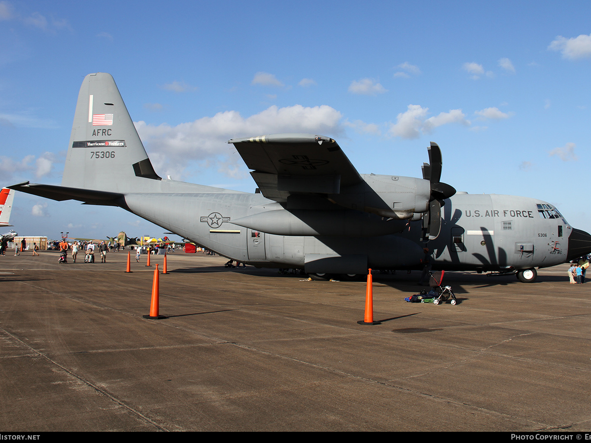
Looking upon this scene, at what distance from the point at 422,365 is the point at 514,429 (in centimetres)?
189

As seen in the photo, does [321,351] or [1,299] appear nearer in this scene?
[321,351]

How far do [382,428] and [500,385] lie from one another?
189 cm

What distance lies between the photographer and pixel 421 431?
10.4 feet

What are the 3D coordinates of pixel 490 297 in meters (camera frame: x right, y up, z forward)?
(6.18, -2.40, 12.67)

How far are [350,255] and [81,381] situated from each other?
12.9 meters

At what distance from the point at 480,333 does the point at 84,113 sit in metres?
17.9

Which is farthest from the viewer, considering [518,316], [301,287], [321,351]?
[301,287]

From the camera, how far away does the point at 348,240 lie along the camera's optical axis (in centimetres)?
1646

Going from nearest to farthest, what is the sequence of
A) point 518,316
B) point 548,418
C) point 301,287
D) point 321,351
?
point 548,418, point 321,351, point 518,316, point 301,287

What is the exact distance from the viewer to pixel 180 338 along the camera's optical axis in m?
6.41

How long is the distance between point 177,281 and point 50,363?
11.9 metres

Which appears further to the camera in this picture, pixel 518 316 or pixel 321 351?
pixel 518 316

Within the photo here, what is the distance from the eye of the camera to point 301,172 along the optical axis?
12.5 metres

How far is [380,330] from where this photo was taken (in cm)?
728

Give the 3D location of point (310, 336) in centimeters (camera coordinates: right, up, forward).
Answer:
(25, -192, 675)

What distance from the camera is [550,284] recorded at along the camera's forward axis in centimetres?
1750

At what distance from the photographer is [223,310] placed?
9.38 metres

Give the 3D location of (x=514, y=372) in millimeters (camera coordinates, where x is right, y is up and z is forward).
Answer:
(2652, -1830, 4851)

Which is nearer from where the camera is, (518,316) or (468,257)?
(518,316)

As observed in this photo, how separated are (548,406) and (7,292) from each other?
1335cm

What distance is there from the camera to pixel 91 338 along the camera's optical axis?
632 cm

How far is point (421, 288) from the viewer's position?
15192 mm
